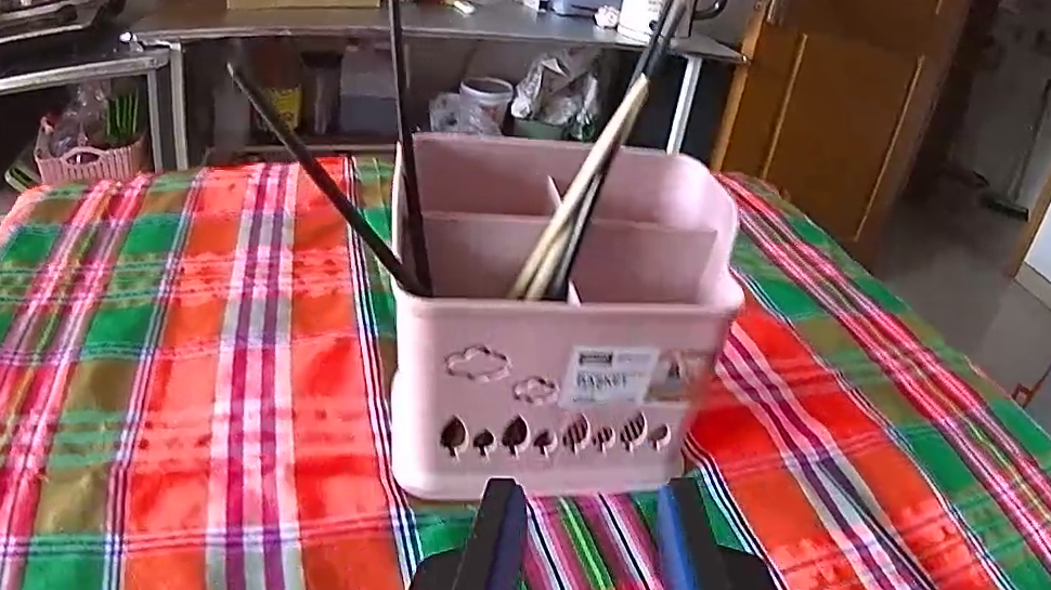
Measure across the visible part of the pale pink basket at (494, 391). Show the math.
Actual span ≈ 13.6 cm
Edges: (396, 313), (726, 334)
Span in the image = sqrt((726 - 396)^2 + (334 - 313)^2) = 331 px
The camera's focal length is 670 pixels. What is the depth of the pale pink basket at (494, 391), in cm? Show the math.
Distance from the camera = focal length * actual span / span in the image = 670 * 13.6 / 331 = 27.5 cm
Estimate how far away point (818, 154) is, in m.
1.610
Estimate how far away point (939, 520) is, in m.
0.338
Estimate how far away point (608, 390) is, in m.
0.287
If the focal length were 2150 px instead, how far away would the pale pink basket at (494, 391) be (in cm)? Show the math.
Distance from the camera = focal length * actual span / span in the image = 2150 * 13.6 / 331 = 88.3 cm
